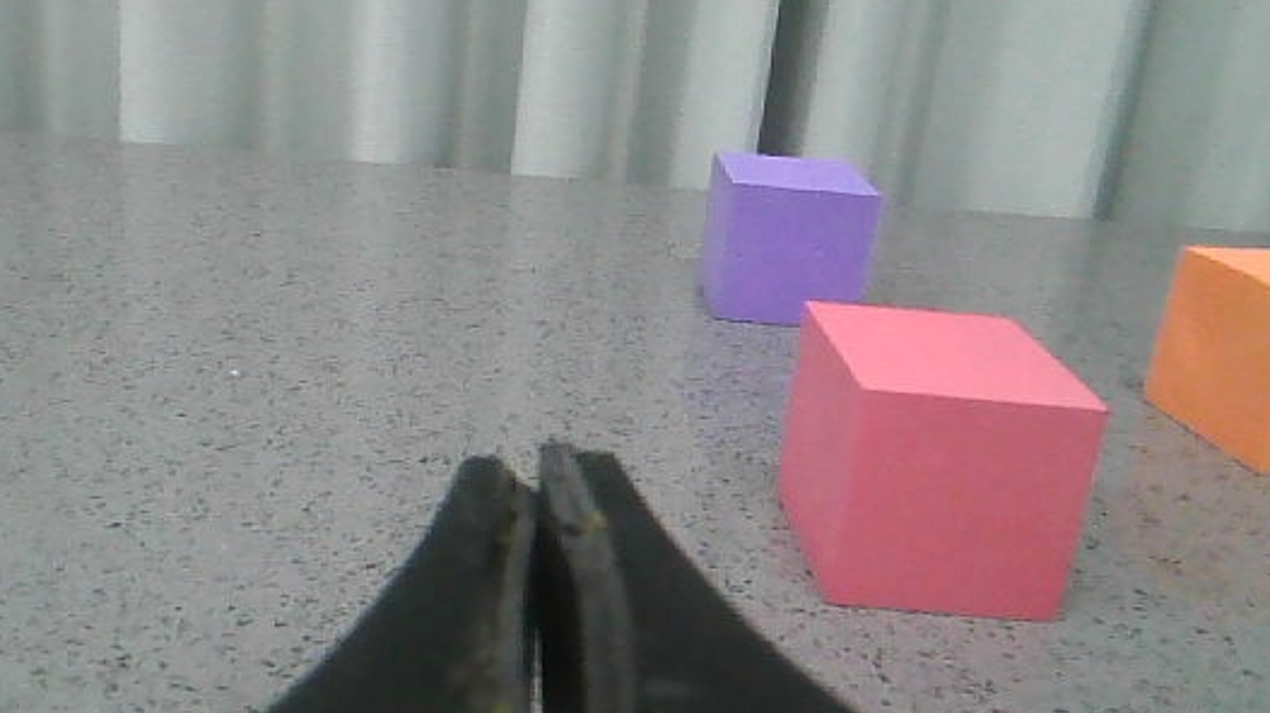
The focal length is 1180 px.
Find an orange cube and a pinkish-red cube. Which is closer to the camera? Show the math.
Orange cube: pixel (1223, 372), depth ≈ 41.9 cm
Pinkish-red cube: pixel (941, 439), depth ≈ 28.7 cm
Compare the depths: 28.7 < 41.9
Closer to the camera: pinkish-red cube
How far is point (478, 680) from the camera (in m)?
0.077
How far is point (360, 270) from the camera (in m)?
0.516
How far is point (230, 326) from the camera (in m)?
0.443
